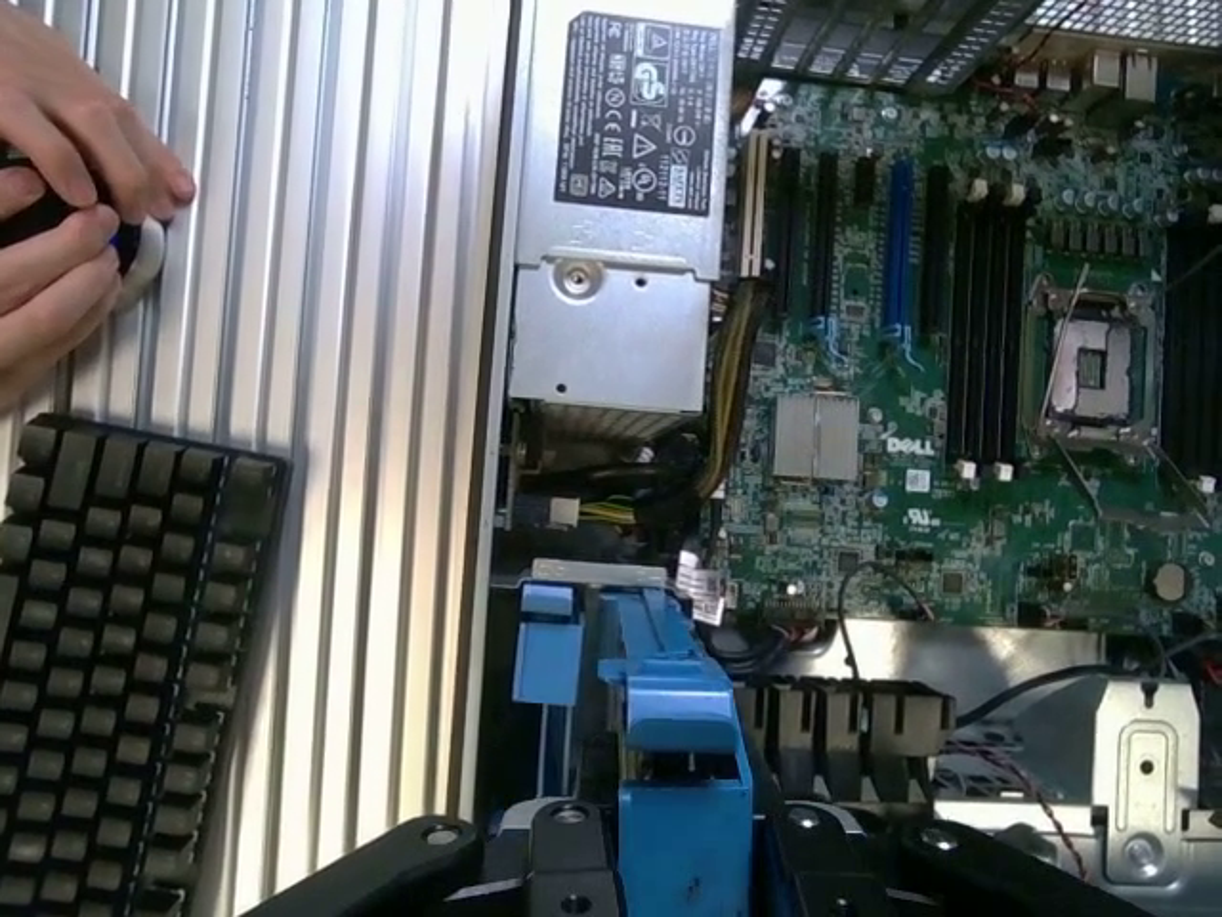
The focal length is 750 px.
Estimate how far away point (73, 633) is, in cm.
34.4
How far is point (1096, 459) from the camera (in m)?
0.402
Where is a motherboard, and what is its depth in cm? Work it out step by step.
Location: (955, 344)
Edge pixels: (965, 624), (984, 87)
Size in pixels = √((984 - 965)² + (624 - 87)²) = 537 px
Real size ≈ 28.9 cm
Depth = focal length · real size / size in pixels = 750 · 28.9 / 537 = 40.4 cm
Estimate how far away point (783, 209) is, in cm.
39.1
